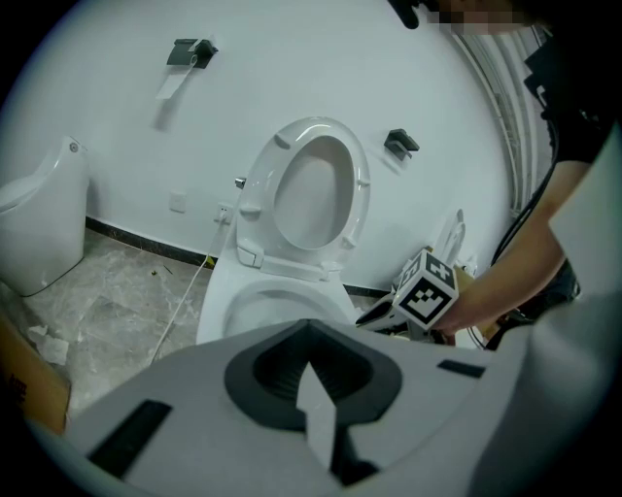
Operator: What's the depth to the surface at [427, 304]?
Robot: 6 in
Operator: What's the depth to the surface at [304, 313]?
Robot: 18 in
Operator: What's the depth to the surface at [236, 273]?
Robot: 13 in
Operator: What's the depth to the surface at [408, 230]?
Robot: 39 in
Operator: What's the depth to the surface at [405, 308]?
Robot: 7 in
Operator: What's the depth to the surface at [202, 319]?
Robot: 8 in
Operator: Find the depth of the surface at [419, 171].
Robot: 31 in
